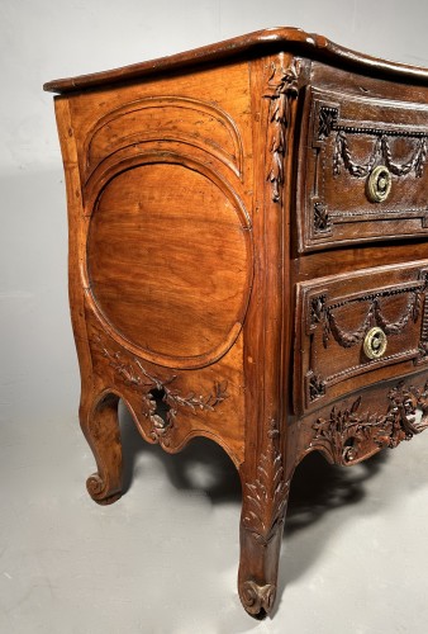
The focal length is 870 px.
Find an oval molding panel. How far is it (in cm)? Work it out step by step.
Location: (171, 261)
Edges: (156, 160), (184, 365)
Apparent span = sqrt((184 - 156)^2 + (365 - 160)^2) = 207 px
True span ≈ 40.0 cm
Distance from the camera = focal length * true span / apparent span = 870 * 40.0 / 207 = 168.1 cm
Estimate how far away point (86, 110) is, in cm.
175.4
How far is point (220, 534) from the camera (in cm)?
191.8
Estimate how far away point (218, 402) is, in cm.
165.4
